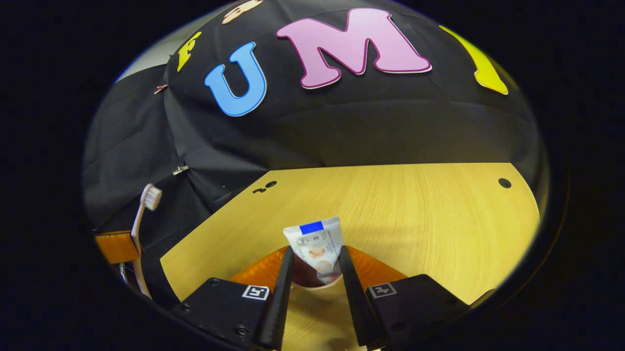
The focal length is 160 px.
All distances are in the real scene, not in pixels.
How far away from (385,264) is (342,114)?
436 millimetres

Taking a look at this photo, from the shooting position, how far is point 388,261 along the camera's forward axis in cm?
20.0

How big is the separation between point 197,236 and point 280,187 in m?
0.410

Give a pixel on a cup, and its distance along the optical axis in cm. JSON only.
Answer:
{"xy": [312, 286], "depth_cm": 12.7}

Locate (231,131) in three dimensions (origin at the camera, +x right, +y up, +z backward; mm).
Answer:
(-374, 247, -611)

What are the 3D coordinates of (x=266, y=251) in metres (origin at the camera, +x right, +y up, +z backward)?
(-0.106, -0.183, -0.305)

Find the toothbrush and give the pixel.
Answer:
(151, 196)

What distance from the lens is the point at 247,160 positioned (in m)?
0.709

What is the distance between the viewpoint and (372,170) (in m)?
0.479

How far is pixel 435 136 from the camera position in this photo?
329 millimetres

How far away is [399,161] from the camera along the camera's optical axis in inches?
17.71

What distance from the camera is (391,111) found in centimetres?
34.8

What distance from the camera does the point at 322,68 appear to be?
0.325m

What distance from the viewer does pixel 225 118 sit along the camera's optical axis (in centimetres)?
56.1

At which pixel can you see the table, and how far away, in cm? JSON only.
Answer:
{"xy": [415, 219], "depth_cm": 25.2}

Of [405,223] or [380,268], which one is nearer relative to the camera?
[380,268]

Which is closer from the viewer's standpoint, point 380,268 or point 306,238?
point 380,268

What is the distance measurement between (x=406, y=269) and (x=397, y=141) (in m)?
0.384

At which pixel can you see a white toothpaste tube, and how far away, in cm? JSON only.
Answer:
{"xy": [315, 241], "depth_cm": 12.2}

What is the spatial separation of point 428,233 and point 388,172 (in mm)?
263

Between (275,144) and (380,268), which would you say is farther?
(275,144)
